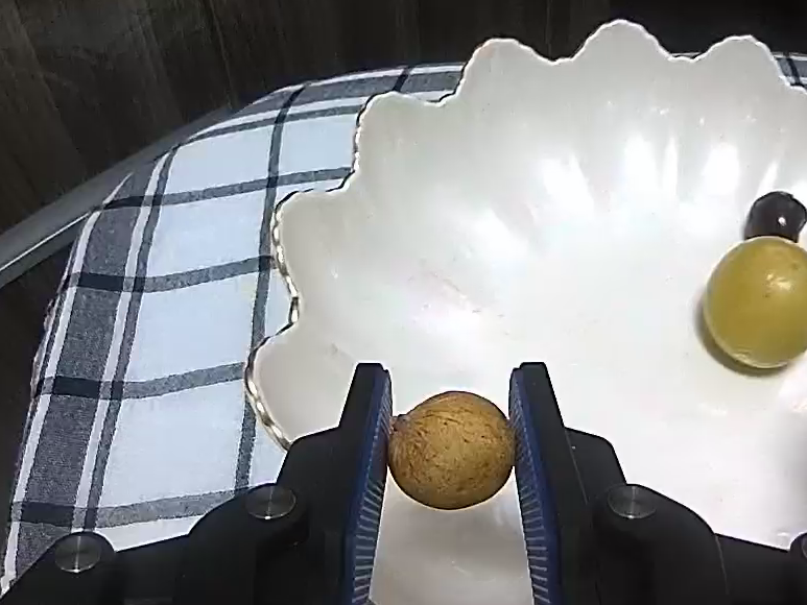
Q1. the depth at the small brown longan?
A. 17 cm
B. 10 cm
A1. B

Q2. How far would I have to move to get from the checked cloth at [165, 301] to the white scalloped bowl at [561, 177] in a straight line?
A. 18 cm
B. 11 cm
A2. A

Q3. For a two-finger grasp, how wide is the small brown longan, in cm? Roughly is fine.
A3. 2 cm

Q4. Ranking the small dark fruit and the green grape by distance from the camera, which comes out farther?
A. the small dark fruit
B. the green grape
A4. A

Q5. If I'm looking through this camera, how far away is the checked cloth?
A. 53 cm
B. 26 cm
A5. B

